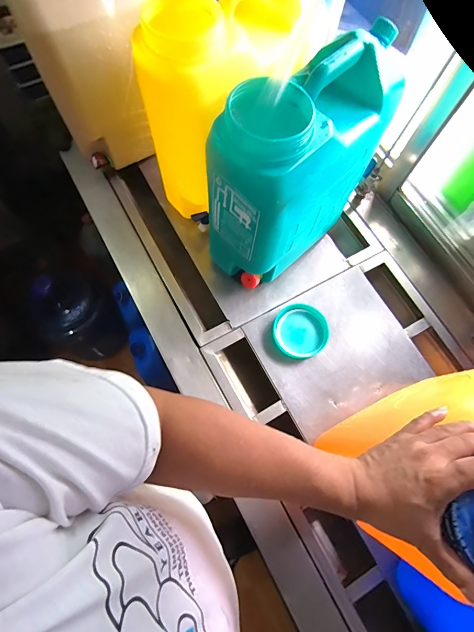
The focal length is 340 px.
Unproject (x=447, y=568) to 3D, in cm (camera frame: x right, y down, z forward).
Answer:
(18.6, 22.2, 30.1)

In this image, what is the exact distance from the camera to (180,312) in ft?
2.688

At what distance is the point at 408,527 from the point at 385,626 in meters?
0.586

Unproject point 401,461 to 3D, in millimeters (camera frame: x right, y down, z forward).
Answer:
(160, 142, 332)

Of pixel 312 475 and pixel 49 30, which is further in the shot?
pixel 49 30

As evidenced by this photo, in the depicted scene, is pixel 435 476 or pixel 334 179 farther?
pixel 334 179

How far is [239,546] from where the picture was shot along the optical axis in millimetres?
1201

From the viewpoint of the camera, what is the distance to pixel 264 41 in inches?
22.05

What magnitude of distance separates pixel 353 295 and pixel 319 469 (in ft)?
1.960

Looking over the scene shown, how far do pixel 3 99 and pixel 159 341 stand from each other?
87.1 centimetres

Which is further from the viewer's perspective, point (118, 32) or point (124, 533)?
point (118, 32)

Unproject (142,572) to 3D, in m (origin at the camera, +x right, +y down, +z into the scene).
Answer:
(-0.066, 0.180, 0.239)

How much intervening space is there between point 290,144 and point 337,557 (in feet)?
2.566

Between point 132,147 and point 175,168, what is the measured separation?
236 millimetres

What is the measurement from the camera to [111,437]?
9.37 inches

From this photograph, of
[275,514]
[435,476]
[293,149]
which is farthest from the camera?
[275,514]

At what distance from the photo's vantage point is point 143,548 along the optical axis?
251mm

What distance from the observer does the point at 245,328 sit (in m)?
0.797

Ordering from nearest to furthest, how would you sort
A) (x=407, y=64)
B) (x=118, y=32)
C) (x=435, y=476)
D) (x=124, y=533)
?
1. (x=124, y=533)
2. (x=435, y=476)
3. (x=118, y=32)
4. (x=407, y=64)

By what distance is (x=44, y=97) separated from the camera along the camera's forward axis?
100.4 cm

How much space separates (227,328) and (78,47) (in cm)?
61.3

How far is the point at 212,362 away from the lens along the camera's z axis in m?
0.775

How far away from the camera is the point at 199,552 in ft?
1.154
